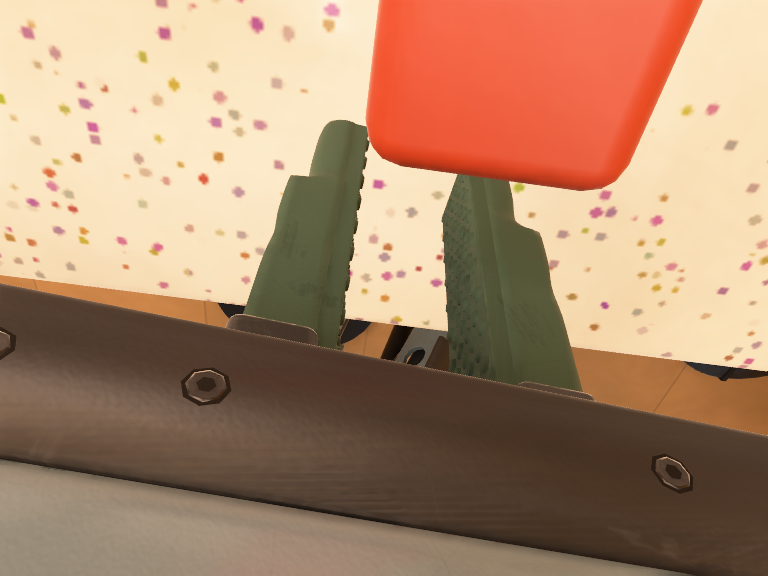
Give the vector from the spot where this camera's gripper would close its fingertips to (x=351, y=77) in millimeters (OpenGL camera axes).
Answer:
(-21, 67, -123)

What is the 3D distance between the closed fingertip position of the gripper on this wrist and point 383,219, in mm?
174

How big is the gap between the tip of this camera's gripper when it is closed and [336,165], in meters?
0.03

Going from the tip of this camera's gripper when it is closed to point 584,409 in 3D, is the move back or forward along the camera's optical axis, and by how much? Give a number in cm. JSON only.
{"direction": "back", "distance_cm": 8.0}

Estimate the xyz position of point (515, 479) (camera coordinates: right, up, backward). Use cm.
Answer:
(1.3, -1.9, -6.0)

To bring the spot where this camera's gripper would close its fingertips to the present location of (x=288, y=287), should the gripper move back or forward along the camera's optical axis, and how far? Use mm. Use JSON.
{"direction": "back", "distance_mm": 58}

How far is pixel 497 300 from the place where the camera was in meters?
0.10

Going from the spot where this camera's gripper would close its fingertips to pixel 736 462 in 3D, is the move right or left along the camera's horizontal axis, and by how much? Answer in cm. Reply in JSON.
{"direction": "right", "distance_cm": 3.5}

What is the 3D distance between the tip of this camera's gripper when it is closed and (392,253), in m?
0.19

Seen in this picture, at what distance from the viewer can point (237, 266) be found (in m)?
0.35

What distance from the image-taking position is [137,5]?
0.843 ft

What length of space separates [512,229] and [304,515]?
81 mm

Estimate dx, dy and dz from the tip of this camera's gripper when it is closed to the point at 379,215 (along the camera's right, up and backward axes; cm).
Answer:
(-0.8, 1.0, -17.2)

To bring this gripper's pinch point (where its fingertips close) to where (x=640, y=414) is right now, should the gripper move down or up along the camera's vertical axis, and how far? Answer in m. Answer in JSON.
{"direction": "down", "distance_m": 0.043}

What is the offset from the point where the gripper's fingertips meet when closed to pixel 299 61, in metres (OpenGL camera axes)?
(-0.044, 0.073, -0.120)

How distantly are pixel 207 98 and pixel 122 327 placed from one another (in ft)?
0.80

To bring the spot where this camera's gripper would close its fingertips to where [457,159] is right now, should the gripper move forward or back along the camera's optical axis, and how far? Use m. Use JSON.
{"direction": "back", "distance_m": 0.094}

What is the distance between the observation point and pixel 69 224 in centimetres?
33.6

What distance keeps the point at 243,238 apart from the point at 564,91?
0.30 meters

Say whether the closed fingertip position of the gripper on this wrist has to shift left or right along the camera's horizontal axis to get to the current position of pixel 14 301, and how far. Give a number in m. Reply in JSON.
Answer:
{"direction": "left", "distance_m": 0.044}
